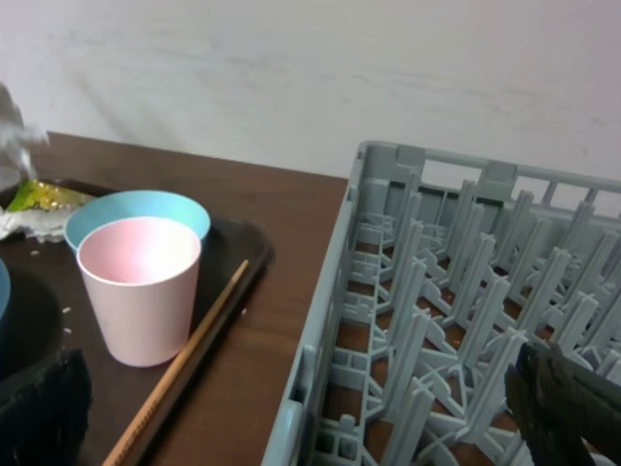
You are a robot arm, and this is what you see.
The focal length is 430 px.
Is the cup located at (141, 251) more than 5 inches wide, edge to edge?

No

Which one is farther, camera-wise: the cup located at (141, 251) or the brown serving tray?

It would be the brown serving tray.

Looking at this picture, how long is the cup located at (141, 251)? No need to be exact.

Approximately 4 inches.

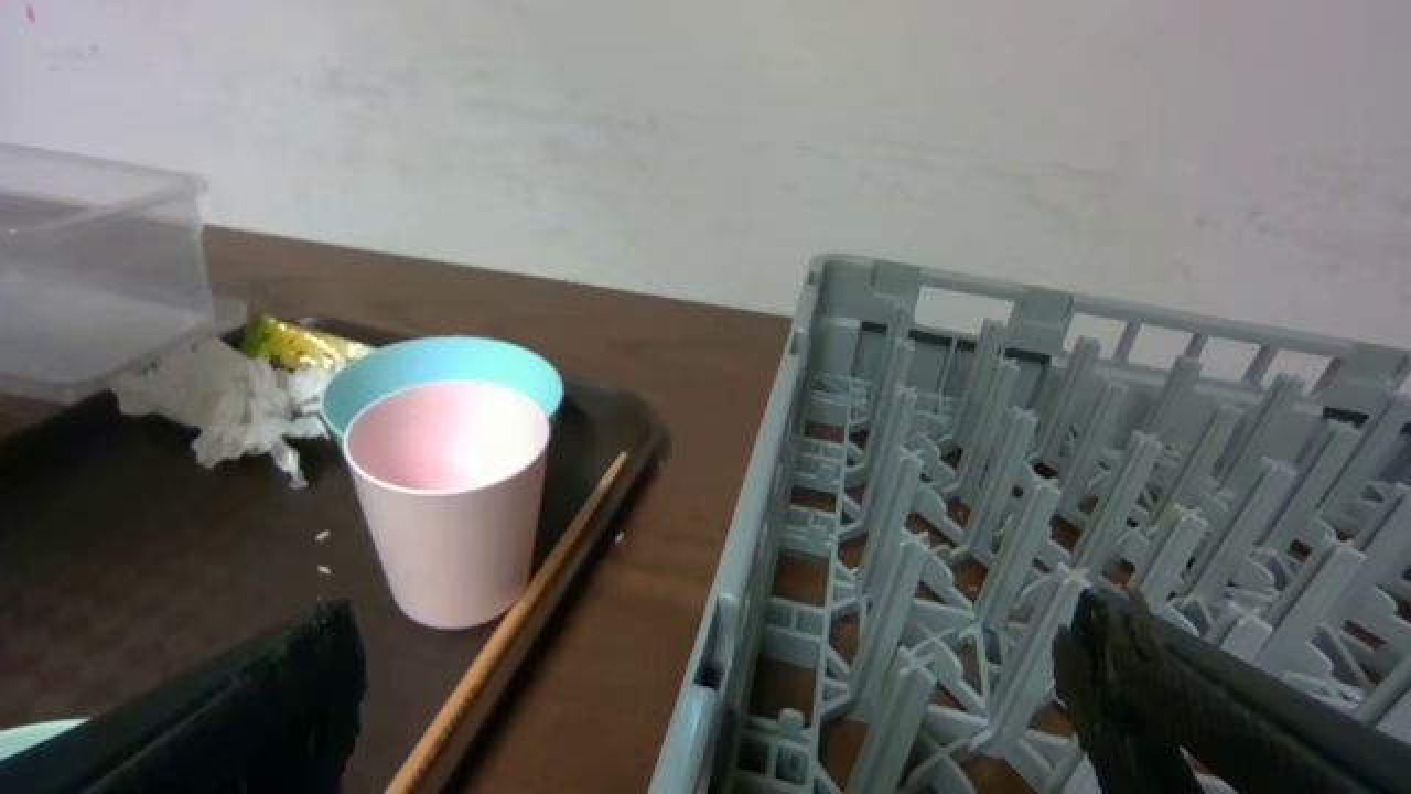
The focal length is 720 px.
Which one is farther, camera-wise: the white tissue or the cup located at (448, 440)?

It would be the white tissue.

